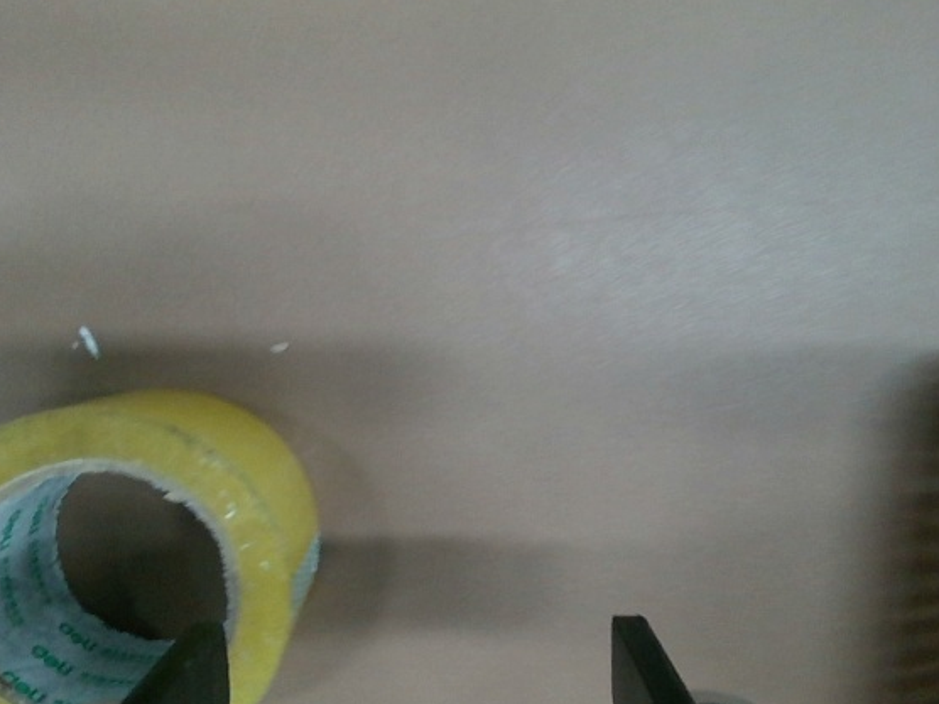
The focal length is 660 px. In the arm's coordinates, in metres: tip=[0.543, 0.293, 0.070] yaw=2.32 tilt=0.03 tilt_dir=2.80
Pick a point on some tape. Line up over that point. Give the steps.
Tape: at (14, 659)
Spot straight below the gripper: (426, 544)
Gap right in the picture: about -0.122 m
Gap up in the picture: about -0.021 m
Picture right, in the arm's axes = (cos(yaw), sin(yaw)) = (cos(2.32), sin(2.32)) = (-0.681, 0.732)
Picture up, in the arm's axes = (-sin(yaw), cos(yaw)) = (-0.732, -0.681)
Move = gap right * picture right + gap up * picture up = -0.122 * (-0.681, 0.732) + (-0.021) * (-0.732, -0.681) = (0.098, -0.075) m
New position = tip + move = (0.543, 0.293) + (0.098, -0.075) = (0.641, 0.218) m
Distance to move = sqrt(0.098^2 + (-0.075)^2) = 0.123 m
Lined up before moving (within 0.02 m)? 0.123 >= 0.02, so no
